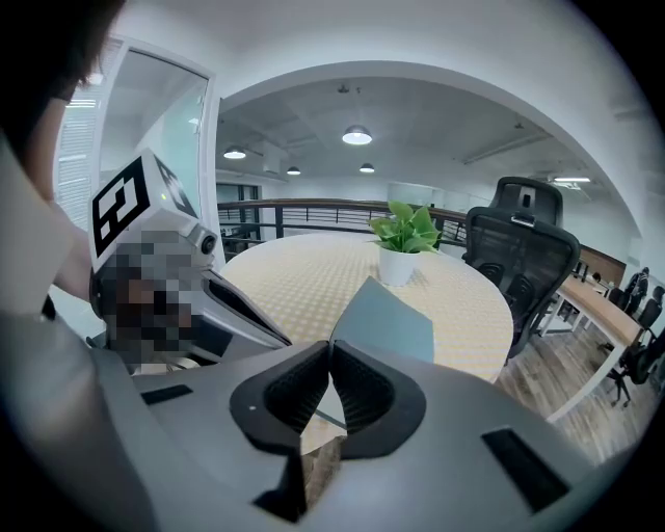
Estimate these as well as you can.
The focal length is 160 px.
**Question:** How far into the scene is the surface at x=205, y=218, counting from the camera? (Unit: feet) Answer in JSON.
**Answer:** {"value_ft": 4.2}

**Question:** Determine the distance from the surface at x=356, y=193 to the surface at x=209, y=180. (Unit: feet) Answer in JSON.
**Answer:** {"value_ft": 17.5}

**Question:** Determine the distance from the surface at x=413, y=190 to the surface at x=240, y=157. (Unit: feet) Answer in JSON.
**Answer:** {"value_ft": 19.5}

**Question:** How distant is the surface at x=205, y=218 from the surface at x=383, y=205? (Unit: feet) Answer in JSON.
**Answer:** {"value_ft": 5.4}

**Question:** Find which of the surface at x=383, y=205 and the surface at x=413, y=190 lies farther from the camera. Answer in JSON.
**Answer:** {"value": "surface at x=413, y=190"}

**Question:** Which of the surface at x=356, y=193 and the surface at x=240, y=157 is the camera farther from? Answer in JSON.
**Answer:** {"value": "surface at x=356, y=193"}

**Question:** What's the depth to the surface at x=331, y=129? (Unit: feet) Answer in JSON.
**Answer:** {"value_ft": 11.3}

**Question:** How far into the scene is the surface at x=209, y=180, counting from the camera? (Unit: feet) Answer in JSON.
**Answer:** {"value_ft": 3.8}

